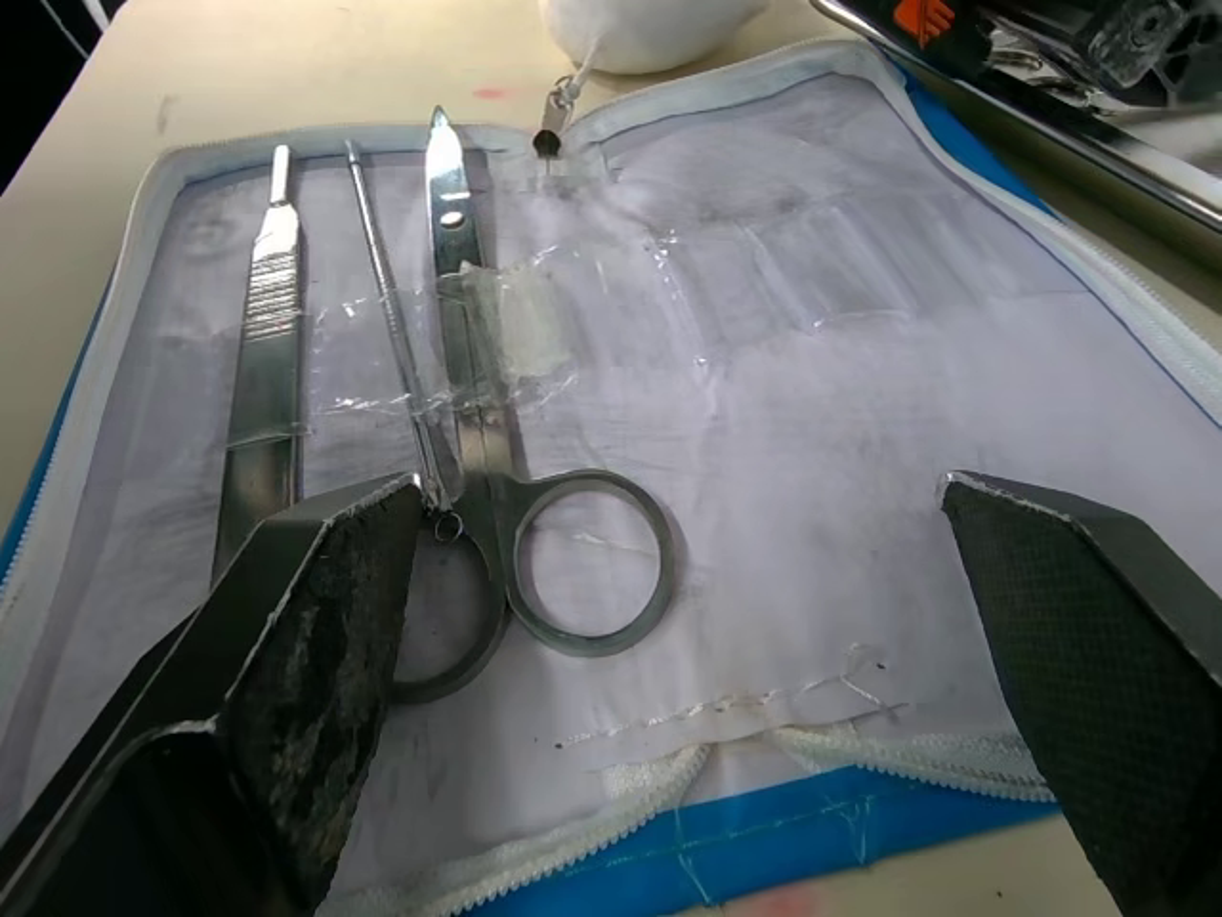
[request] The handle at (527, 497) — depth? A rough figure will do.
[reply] From the lens, the handle at (527, 497) is about 11 centimeters away.
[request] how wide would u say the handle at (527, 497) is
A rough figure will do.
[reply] From the image, the width of the handle at (527, 497) is estimated at 2 centimeters.
